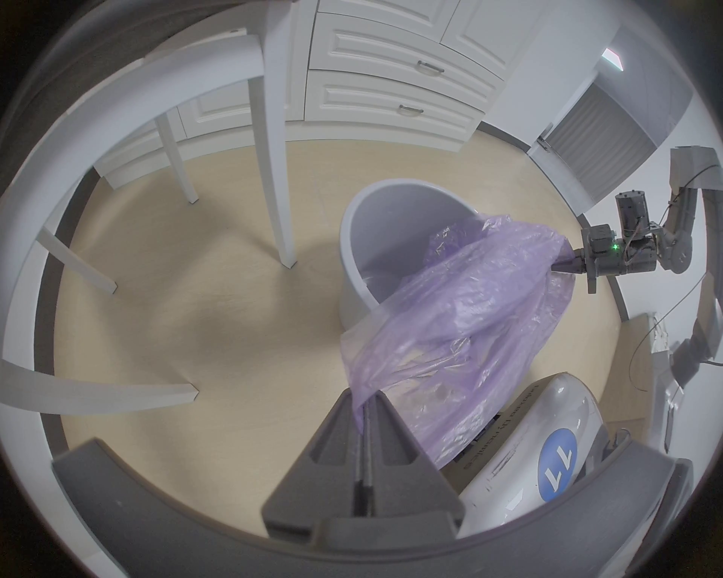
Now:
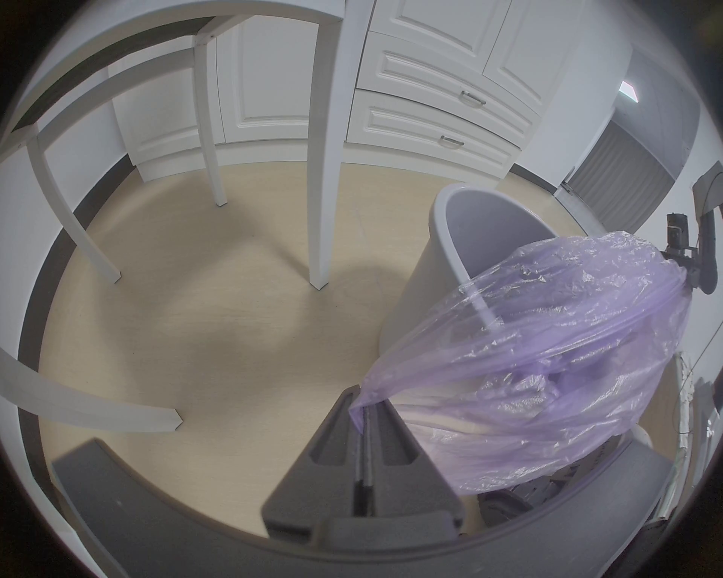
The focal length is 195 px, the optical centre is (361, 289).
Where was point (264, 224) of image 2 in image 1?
[235, 215]
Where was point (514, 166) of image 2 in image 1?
[482, 125]
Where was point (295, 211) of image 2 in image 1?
[261, 198]
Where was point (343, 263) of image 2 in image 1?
[308, 242]
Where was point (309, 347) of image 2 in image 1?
[287, 316]
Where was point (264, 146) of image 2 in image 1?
[224, 135]
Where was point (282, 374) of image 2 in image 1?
[269, 340]
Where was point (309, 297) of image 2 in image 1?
[283, 275]
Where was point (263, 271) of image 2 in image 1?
[241, 259]
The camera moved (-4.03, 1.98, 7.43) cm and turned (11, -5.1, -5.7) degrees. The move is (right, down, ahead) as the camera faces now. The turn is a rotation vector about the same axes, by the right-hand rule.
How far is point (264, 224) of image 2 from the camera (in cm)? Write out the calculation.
Same point in image 1: (235, 215)
Lens distortion: too large to triangulate
Depth by eye ≈ 40.8 cm
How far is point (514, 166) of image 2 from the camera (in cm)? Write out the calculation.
Same point in image 1: (482, 125)
Lens distortion: too large to triangulate
Depth by eye ≈ 122.9 cm
